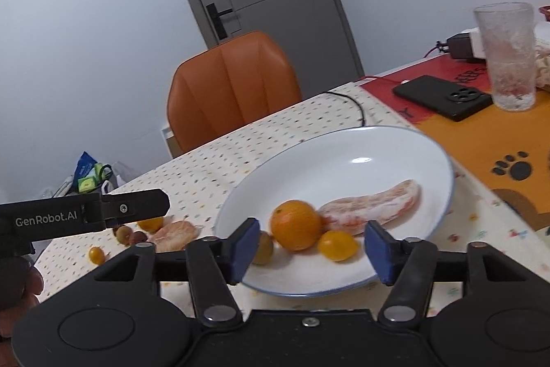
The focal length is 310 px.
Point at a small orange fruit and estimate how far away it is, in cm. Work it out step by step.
Location: (296, 224)
Opposite edges: (277, 207), (314, 243)
Size in pixels = √((314 - 277)² + (243 - 207)²) = 52 px
Physical size ≈ 4.1 cm
Distance = focal length × physical size / size in pixels = 310 × 4.1 / 52 = 24.4 cm
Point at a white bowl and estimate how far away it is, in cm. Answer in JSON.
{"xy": [357, 161], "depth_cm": 31.7}
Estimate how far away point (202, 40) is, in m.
1.751
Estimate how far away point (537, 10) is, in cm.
52.6
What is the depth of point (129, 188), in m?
0.555
